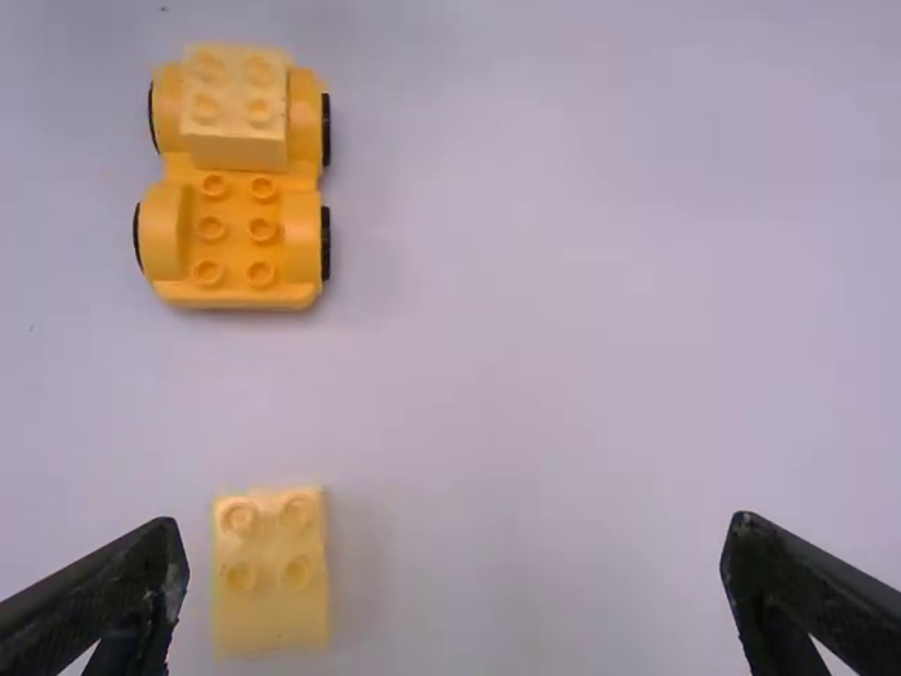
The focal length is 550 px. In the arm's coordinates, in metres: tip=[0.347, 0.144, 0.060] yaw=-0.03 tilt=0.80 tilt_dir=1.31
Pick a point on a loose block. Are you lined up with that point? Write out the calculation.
Loose block: at (272, 575)
Spot straight below the gripper: (391, 537)
Gap right in the image ≈ -0.036 m
Gap up in the image ≈ -0.010 m
Image right, in the arm's axes = (cos(yaw), sin(yaw)) = (cos(-0.03), sin(-0.03)) = (1.000, -0.030)
Image up, in the arm's axes = (-sin(yaw), cos(yaw)) = (0.030, 1.000)
Move = gap right · image right + gap up · image up = -0.036 · (1.000, -0.030) + (-0.010) · (0.030, 1.000) = (-0.036, -0.009) m
Target = tip + move = (0.347, 0.144) + (-0.036, -0.009) = (0.311, 0.135) m
Distance to move = √((-0.036)² + (-0.009)²) = 0.037 m
Lined up (within 0.02 m)? 0.037 ≥ 0.02, so no
